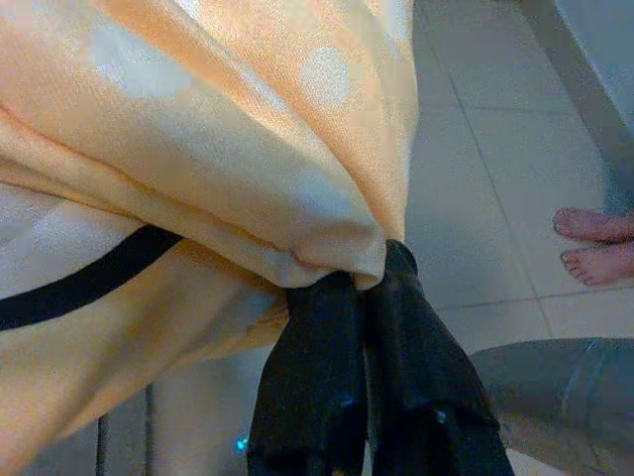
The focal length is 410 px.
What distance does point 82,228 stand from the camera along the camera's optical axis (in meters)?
0.074

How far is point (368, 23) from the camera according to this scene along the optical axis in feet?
0.334

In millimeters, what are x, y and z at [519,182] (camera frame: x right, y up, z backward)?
(482, 137, -982)

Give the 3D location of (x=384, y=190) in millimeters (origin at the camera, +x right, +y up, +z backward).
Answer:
(14, 11, -89)

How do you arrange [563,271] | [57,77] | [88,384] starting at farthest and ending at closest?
[563,271] → [88,384] → [57,77]

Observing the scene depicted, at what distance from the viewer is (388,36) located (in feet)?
0.369

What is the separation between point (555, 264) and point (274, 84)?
101.6 centimetres

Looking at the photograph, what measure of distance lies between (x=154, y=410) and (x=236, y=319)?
2.034 feet

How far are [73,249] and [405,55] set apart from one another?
101 millimetres

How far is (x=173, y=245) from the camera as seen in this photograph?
0.263 ft

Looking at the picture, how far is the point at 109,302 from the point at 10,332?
16mm

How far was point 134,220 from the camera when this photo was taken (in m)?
0.076

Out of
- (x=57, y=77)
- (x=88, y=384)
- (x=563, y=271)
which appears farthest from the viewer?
(x=563, y=271)

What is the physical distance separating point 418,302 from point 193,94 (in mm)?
50

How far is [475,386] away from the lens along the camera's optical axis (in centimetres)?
6.2

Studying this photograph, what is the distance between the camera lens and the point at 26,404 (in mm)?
72

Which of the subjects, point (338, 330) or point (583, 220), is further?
point (583, 220)

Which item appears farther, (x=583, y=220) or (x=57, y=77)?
(x=583, y=220)

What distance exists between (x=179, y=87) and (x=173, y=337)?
0.052 meters

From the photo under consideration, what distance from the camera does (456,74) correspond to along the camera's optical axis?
1.049 meters

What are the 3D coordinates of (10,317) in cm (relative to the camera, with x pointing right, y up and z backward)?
(-5.5, -1.4, -7.1)

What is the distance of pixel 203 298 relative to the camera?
85 mm
